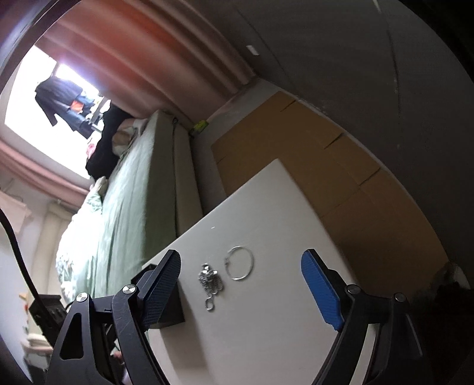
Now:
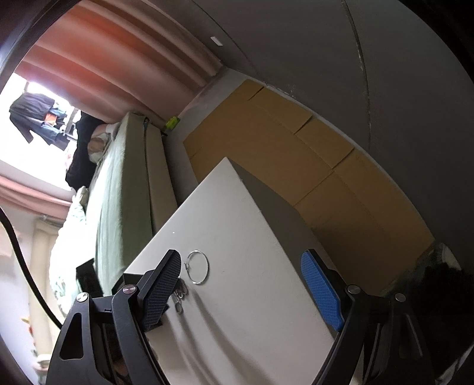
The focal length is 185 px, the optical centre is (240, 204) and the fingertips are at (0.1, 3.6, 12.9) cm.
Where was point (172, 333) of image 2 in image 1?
[195, 330]
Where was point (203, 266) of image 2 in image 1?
[245, 262]
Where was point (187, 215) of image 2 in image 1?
[224, 214]
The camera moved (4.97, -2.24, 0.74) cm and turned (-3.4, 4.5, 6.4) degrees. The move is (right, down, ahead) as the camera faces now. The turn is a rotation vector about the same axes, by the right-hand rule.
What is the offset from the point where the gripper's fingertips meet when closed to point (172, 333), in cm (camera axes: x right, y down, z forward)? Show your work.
Same point in image 1: (195, 330)
Lens distortion: too large to triangulate
Estimated depth ≈ 25.2 cm
Right of the camera ≈ -12.0 cm
Down from the camera ≈ 22.8 cm
From the fingertips = (right, down, depth) − fingertips = (-12.0, 22.8, 25.2) − (0.1, 3.6, 12.9) = (-12.1, 19.2, 12.3) cm
Would closing now pinch that exact spot? no
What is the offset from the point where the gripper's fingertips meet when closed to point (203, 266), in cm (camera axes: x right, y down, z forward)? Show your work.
Same point in image 1: (245, 262)
Lens distortion: too large to triangulate
Estimated depth ≈ 25.3 cm
Right of the camera ≈ -5.4 cm
Down from the camera ≈ 9.0 cm
From the fingertips = (right, down, depth) − fingertips = (-5.4, 9.0, 25.3) − (0.1, 3.6, 12.9) = (-5.5, 5.4, 12.4) cm
Would closing now pinch that exact spot? no
